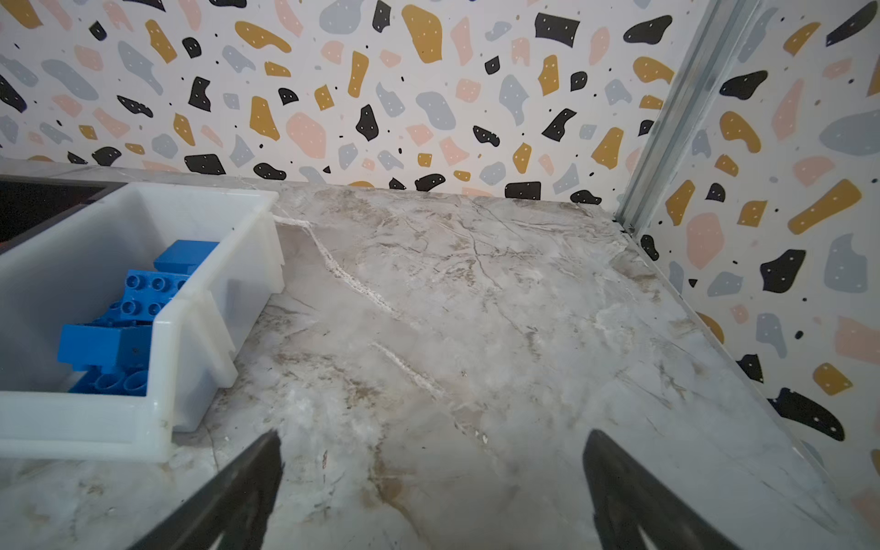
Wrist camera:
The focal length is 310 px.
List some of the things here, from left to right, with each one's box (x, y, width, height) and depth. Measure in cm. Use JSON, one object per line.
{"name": "white plastic bin", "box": [0, 183, 283, 279], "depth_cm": 19.8}
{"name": "blue toy brick", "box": [57, 324, 95, 49], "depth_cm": 16.6}
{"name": "blue toy brick", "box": [121, 270, 67, 52], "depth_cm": 20.3}
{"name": "blue toy brick", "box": [154, 240, 64, 35], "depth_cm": 25.5}

